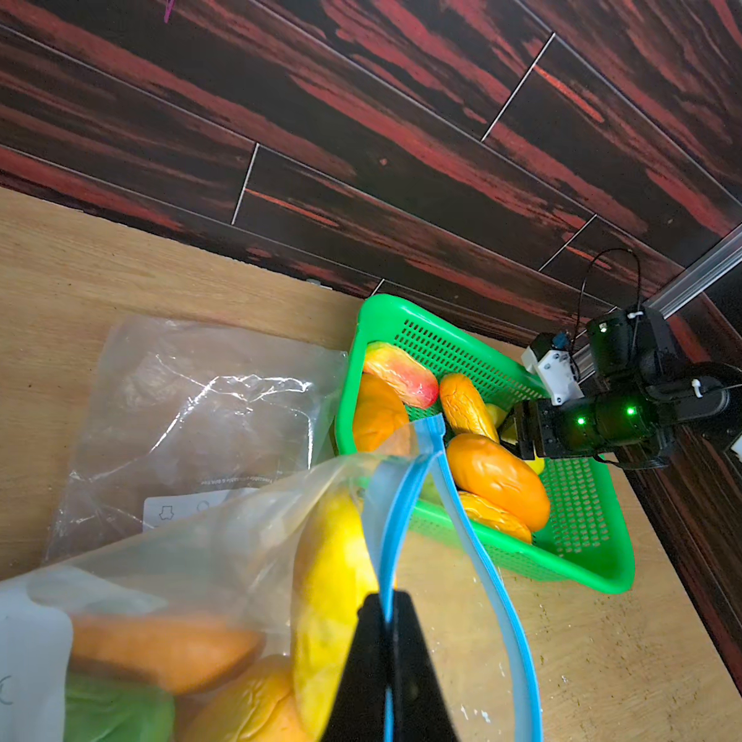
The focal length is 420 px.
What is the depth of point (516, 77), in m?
0.437
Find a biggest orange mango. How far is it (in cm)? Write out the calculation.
Pixel: (490, 472)
Opposite edges: (488, 500), (514, 455)
Apparent size = sqrt((514 - 488)**2 + (500 - 455)**2) = 52 px
Real size ~ 5.7 cm
Distance from the camera = focal length * real size / apparent size = 420 * 5.7 / 52 = 46.0 cm
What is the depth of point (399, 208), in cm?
53.6
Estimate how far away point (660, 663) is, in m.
0.538
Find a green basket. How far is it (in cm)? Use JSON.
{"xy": [580, 550], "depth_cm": 49.3}
